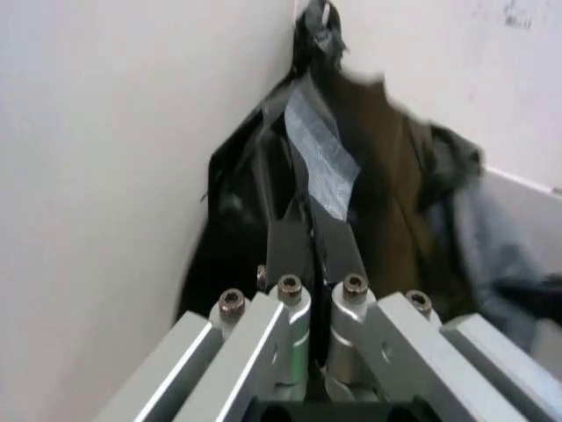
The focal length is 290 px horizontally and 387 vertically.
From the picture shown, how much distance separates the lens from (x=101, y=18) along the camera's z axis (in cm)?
28.1

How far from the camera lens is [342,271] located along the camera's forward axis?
0.323ft

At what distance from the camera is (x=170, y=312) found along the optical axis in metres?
0.411

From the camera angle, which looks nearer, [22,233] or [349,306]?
[349,306]

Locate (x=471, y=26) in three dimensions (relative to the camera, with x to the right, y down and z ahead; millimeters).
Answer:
(383, -277, 566)

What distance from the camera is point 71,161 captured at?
302 millimetres

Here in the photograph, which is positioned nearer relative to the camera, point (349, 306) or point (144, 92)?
point (349, 306)

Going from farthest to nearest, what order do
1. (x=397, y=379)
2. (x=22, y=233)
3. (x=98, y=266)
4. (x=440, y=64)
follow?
(x=440, y=64)
(x=98, y=266)
(x=22, y=233)
(x=397, y=379)

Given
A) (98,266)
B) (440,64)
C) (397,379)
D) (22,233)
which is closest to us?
(397,379)

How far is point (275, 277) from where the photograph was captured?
97 millimetres

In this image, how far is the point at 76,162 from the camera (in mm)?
304

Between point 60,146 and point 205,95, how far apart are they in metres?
0.158

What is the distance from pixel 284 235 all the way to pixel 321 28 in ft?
1.003

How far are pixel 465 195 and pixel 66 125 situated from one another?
0.371m

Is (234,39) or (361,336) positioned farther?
(234,39)

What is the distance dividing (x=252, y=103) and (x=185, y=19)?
109 millimetres

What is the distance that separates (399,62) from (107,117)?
459 mm

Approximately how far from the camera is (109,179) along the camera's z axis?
0.324m

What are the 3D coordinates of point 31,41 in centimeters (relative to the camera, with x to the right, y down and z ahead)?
(-22.8, -11.7, 26.1)

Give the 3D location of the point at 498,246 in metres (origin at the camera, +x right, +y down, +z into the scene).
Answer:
(0.153, 0.018, 0.197)

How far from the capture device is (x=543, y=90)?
78.2 centimetres

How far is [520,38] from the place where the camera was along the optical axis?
65.8cm

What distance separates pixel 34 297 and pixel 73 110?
167mm
